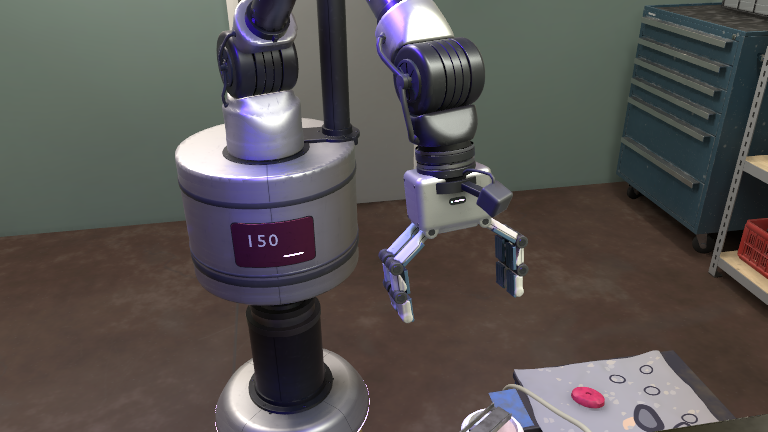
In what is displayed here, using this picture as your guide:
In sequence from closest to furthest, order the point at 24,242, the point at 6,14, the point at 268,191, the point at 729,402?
the point at 268,191
the point at 729,402
the point at 6,14
the point at 24,242

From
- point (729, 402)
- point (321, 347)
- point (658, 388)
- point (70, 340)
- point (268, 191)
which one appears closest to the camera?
point (268, 191)

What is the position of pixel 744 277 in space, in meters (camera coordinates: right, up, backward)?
(1.399, -0.239, -2.411)

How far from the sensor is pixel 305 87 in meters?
2.93

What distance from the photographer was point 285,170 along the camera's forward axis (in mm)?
1075

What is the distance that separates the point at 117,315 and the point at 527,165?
2.12 metres

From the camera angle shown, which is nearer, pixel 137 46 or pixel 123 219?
pixel 137 46

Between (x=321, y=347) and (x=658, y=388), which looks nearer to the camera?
(x=658, y=388)

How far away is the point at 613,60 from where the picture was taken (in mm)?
3140

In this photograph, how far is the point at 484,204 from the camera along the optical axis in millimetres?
603

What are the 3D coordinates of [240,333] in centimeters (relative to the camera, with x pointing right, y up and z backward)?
(-52.9, -43.3, -228.9)

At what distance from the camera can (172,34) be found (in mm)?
2717

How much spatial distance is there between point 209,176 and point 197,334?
4.531ft

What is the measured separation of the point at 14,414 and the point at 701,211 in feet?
8.70

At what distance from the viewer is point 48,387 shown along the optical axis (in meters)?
2.04

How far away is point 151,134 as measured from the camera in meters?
2.89

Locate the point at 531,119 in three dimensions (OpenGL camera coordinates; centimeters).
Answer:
(76.1, 49.8, -320.5)

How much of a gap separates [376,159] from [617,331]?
56.73 inches

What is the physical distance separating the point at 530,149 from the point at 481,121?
33.0 centimetres

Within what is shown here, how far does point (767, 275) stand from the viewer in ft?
7.78

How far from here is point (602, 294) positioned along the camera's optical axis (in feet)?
8.15

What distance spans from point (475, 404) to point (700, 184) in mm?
1419
